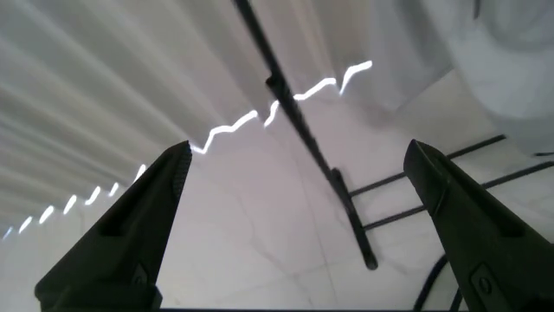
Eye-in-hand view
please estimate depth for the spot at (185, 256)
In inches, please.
approximately 50.1 inches
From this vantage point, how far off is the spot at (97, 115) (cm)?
approximately 124.8 centimetres
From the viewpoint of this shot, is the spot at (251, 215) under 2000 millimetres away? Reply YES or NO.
YES
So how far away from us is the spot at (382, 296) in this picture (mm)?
approximately 905 millimetres
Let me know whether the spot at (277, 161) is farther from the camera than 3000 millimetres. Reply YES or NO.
NO
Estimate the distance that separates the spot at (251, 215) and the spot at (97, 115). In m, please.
approximately 0.827 metres
